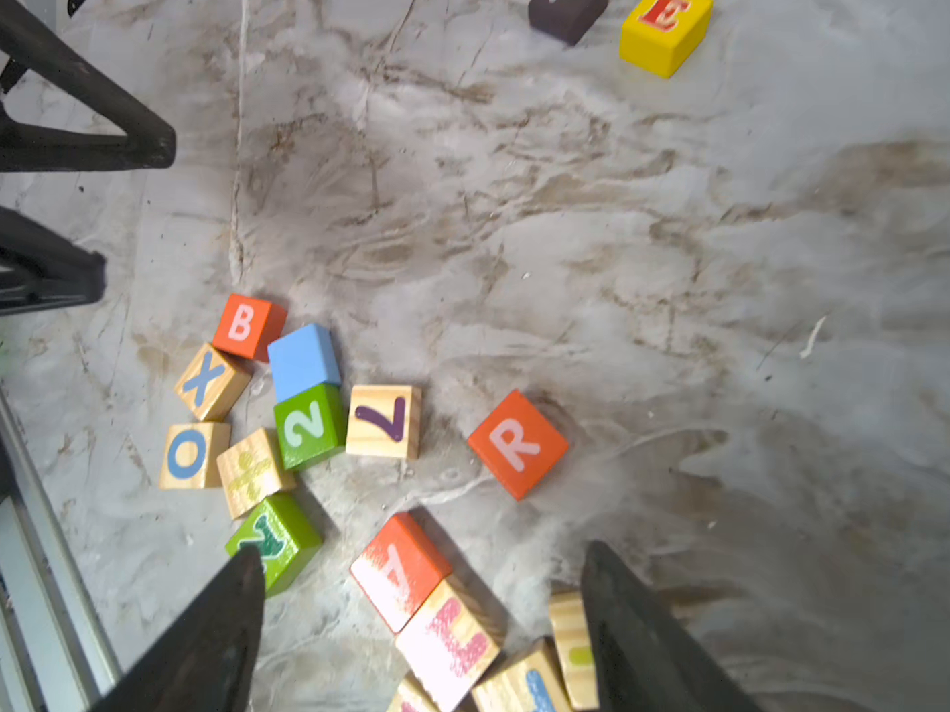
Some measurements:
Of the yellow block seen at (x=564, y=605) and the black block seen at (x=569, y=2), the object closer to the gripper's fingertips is the yellow block.
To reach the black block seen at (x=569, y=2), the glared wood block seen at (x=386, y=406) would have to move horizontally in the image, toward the right.
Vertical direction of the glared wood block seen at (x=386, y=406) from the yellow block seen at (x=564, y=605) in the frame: up
